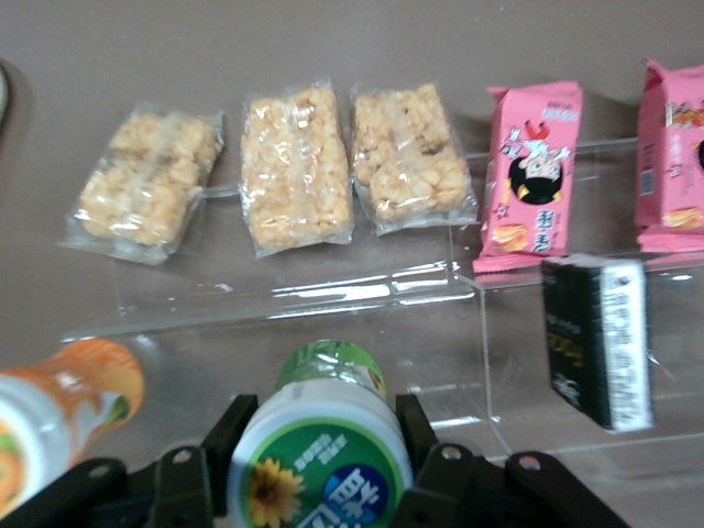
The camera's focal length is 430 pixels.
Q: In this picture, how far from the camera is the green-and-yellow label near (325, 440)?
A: 11.8 centimetres
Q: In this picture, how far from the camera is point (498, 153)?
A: 25.3 centimetres
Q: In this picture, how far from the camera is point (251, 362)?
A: 31.9 centimetres
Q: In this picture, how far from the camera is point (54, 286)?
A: 31.4 centimetres
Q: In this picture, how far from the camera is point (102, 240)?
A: 25.9 centimetres
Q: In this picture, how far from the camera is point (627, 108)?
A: 31.8 centimetres
